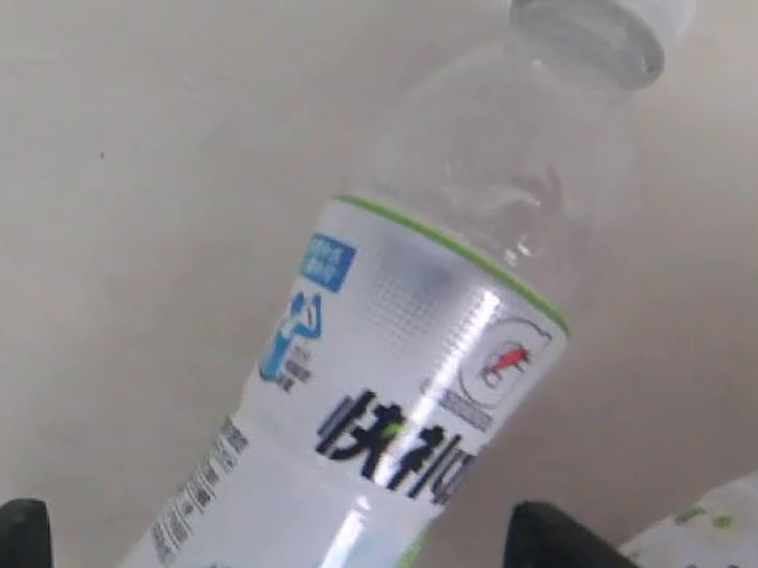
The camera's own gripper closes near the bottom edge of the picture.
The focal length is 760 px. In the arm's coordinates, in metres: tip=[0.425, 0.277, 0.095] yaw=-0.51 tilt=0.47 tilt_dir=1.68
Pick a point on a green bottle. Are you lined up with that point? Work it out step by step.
Green bottle: pixel (402, 422)
Spot straight below the gripper: (348, 495)
Gap right in the image: about 0.012 m
Gap up in the image: about 0.018 m
Image right, in the arm's axes = (cos(yaw), sin(yaw)) = (cos(-0.51), sin(-0.51)) = (0.873, -0.488)
Image up, in the arm's axes = (-sin(yaw), cos(yaw)) = (0.488, 0.873)
Move = gap right * image right + gap up * image up = 0.012 * (0.873, -0.488) + 0.018 * (0.488, 0.873) = (0.019, 0.010) m
Goal = tip + move = (0.425, 0.277) + (0.019, 0.010) = (0.444, 0.287) m
Length of the move = sqrt(0.019^2 + 0.010^2) = 0.021 m
Lined up (within 0.02 m)? 0.021 >= 0.02, so no
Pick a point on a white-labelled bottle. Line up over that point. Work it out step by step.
White-labelled bottle: pixel (732, 562)
Spot straight below the gripper: (348, 495)
Gap right in the image: about 0.081 m
Gap up in the image: about -0.009 m
Image right, in the arm's axes = (cos(yaw), sin(yaw)) = (cos(-0.51), sin(-0.51)) = (0.873, -0.488)
Image up, in the arm's axes = (-sin(yaw), cos(yaw)) = (0.488, 0.873)
Move = gap right * image right + gap up * image up = 0.081 * (0.873, -0.488) + (-0.009) * (0.488, 0.873) = (0.066, -0.047) m
Goal = tip + move = (0.425, 0.277) + (0.066, -0.047) = (0.491, 0.230) m
Length of the move = sqrt(0.066^2 + (-0.047)^2) = 0.081 m
Already lined up (within 0.02 m)? 0.081 >= 0.02, so no
